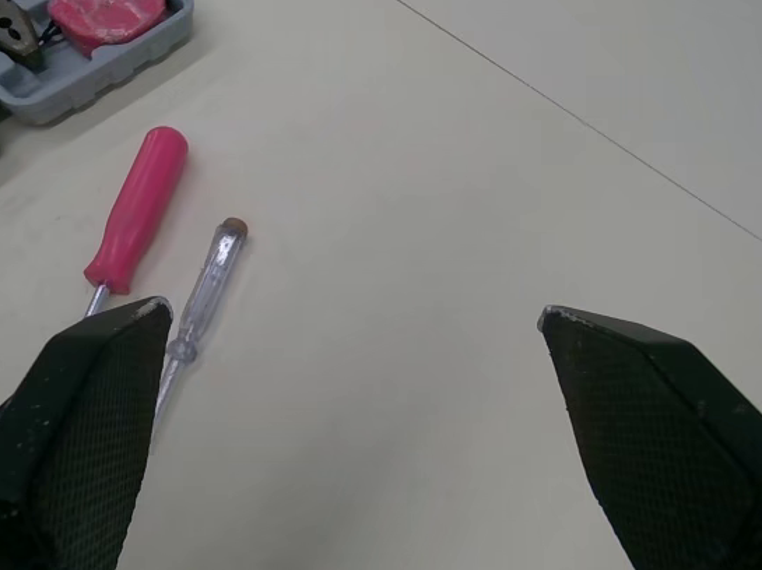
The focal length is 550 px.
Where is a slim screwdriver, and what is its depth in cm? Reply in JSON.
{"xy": [141, 203], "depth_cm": 25.0}
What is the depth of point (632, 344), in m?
0.07
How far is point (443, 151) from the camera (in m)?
0.29
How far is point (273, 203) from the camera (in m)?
0.27
